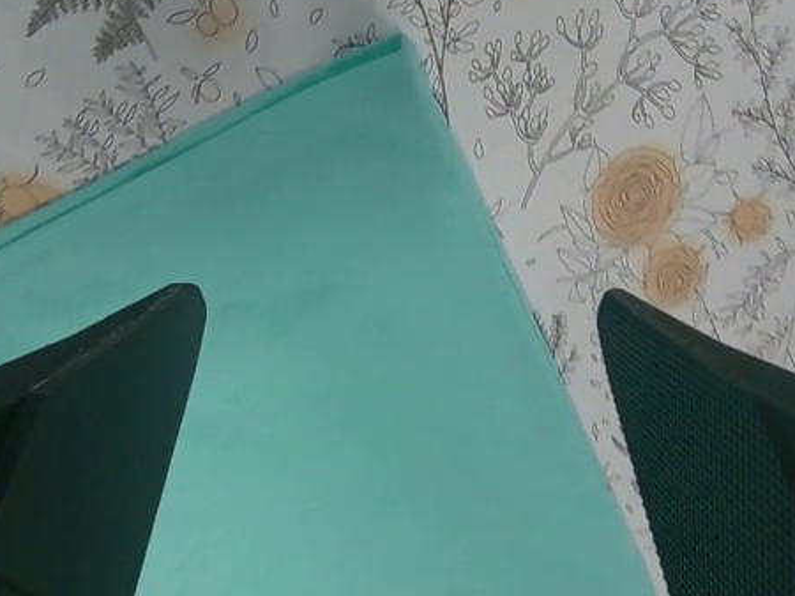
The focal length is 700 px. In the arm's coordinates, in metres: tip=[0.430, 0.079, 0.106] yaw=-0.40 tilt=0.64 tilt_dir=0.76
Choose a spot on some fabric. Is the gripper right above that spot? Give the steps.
Fabric: pixel (440, 506)
Going straight down, the gripper lands at: (320, 199)
Error right in the picture: about 0.046 m
Error up in the picture: about -0.137 m
Picture right, in the arm's axes = (cos(yaw), sin(yaw)) = (cos(-0.40), sin(-0.40)) = (0.921, -0.389)
Picture up, in the arm's axes = (-sin(yaw), cos(yaw)) = (0.389, 0.921)
Move = error right * picture right + error up * picture up = 0.046 * (0.921, -0.389) + (-0.137) * (0.389, 0.921) = (-0.011, -0.144) m
Target = tip + move = (0.430, 0.079) + (-0.011, -0.144) = (0.419, -0.065) m
Distance to move = sqrt((-0.011)^2 + (-0.144)^2) = 0.144 m
Lined up (within 0.02 m)? 0.144 >= 0.02, so no
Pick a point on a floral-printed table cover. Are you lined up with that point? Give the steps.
Floral-printed table cover: pixel (691, 9)
Going straight down, the gripper lands at: (320, 199)
Error right in the picture: about 0.133 m
Error up in the picture: about 0.061 m
Picture right, in the arm's axes = (cos(yaw), sin(yaw)) = (cos(-0.40), sin(-0.40)) = (0.921, -0.389)
Picture up, in the arm's axes = (-sin(yaw), cos(yaw)) = (0.389, 0.921)
Move = error right * picture right + error up * picture up = 0.133 * (0.921, -0.389) + 0.061 * (0.389, 0.921) = (0.146, 0.004) m
Target = tip + move = (0.430, 0.079) + (0.146, 0.004) = (0.576, 0.083) m
Distance to move = sqrt(0.146^2 + 0.004^2) = 0.146 m
Lined up (within 0.02 m)? 0.146 >= 0.02, so no
